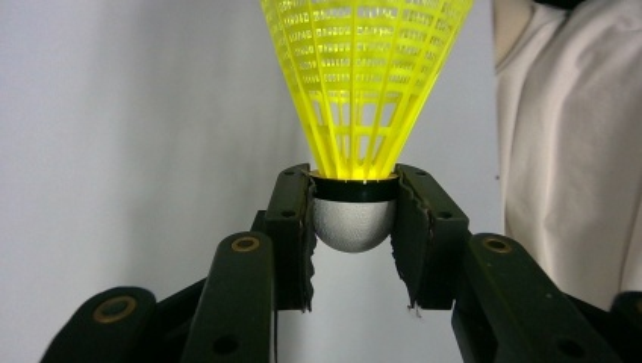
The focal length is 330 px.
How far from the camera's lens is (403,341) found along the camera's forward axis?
0.616 feet

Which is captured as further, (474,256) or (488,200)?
(488,200)

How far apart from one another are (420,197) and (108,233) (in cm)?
18.0

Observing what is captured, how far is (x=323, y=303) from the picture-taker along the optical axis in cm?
18.7

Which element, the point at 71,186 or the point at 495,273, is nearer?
the point at 495,273

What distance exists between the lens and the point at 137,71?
0.203m

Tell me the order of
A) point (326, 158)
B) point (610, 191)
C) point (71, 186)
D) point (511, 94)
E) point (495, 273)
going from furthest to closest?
point (511, 94)
point (610, 191)
point (71, 186)
point (326, 158)
point (495, 273)

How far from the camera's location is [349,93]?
8.0 centimetres

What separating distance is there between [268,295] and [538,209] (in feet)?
0.785

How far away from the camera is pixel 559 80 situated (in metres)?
0.243

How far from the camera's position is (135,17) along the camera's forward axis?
0.684 ft

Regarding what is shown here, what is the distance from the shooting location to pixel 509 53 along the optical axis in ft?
0.901

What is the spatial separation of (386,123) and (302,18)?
0.032 meters

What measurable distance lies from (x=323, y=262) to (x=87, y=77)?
0.182m

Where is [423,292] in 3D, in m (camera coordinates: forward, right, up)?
(0.079, 0.024, -0.027)

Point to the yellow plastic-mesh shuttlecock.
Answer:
(364, 91)

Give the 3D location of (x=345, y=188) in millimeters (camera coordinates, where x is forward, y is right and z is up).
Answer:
(88, 7, -2)

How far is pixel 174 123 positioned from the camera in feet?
0.652
